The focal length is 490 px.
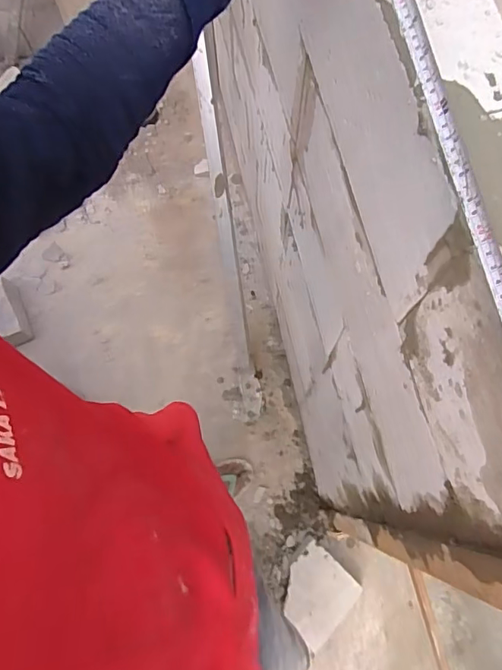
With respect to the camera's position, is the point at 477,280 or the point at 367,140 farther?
the point at 367,140

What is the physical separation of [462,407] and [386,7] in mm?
343

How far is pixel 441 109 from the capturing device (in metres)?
0.34

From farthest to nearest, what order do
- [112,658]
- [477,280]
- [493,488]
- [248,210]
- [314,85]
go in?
[248,210], [314,85], [493,488], [477,280], [112,658]

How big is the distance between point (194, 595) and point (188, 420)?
0.746ft

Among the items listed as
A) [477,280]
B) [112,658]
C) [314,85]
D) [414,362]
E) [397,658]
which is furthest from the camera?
[397,658]

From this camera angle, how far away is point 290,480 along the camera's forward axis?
4.653 feet

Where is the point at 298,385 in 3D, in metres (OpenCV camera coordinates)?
(0.142, 0.145, 1.439)

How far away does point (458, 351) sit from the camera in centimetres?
39.9

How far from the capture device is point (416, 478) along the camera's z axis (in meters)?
0.58

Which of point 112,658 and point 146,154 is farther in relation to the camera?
point 146,154

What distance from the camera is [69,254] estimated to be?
1.62m

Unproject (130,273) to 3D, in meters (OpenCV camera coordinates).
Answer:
(-0.389, -0.201, 1.620)

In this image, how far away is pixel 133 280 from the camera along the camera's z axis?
161.0 cm

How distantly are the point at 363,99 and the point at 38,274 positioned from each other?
54.79 inches

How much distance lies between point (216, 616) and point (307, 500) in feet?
3.39

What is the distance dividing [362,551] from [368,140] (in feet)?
4.09

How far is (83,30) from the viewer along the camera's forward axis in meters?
0.40

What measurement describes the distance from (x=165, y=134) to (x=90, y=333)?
2.466 ft

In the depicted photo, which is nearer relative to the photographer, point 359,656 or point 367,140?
point 367,140

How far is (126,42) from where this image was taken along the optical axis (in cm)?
41.0

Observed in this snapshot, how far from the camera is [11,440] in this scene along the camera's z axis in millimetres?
272

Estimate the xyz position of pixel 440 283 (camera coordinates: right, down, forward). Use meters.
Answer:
(0.158, -0.043, 0.403)
